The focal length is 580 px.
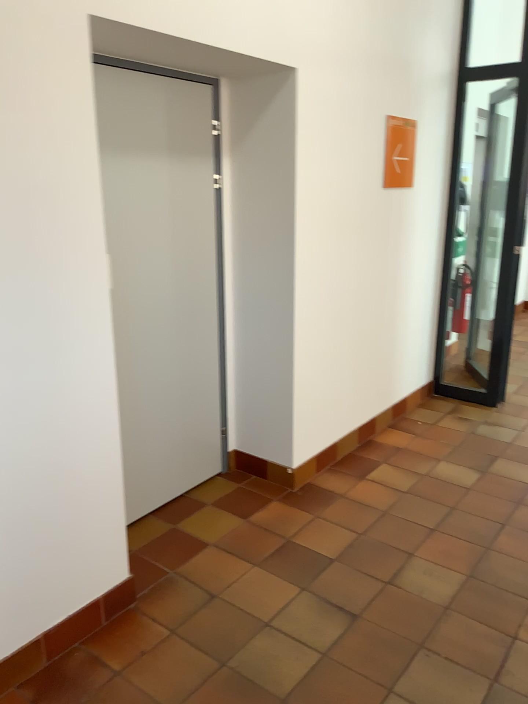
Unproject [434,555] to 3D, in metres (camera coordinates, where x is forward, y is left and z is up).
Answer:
(2.58, -0.76, -0.93)

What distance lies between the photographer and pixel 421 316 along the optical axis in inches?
175

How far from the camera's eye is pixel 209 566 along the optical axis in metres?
2.51

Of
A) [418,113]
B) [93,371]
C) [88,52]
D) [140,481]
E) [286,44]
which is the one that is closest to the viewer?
[88,52]

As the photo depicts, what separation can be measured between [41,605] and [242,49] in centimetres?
225

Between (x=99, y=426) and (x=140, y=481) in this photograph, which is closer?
(x=99, y=426)

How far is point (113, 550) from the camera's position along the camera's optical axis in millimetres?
2240

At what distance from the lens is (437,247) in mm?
4391

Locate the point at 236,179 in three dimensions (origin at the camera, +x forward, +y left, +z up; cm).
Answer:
(292, 13, 83)

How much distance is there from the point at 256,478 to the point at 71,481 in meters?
1.41

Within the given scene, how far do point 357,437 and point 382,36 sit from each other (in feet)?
7.85

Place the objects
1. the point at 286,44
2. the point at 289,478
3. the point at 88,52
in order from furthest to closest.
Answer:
the point at 289,478 → the point at 286,44 → the point at 88,52

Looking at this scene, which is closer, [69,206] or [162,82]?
[69,206]

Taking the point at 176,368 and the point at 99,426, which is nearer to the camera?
the point at 99,426

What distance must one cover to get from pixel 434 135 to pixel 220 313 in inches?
83.9

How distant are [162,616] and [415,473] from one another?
67.3 inches

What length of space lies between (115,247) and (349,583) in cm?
173

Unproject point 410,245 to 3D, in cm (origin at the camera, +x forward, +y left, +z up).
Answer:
(407, -102, 69)

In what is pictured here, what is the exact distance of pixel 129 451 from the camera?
2.80 meters

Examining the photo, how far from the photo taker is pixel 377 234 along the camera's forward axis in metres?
3.63

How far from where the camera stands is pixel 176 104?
2695 millimetres

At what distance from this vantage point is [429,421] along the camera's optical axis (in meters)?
4.09

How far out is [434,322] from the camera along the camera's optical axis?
15.0ft
